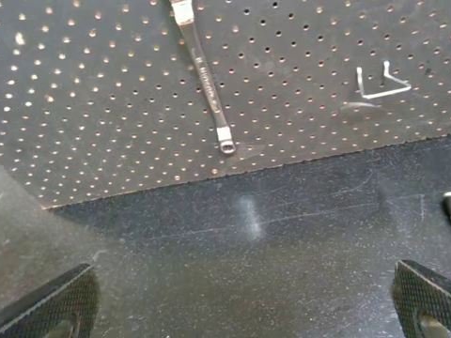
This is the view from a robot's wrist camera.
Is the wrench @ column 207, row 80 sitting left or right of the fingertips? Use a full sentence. With the gripper as reference, the wrench @ column 207, row 80 sits to the left.
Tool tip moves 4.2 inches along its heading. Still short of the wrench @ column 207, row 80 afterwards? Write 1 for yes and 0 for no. 1
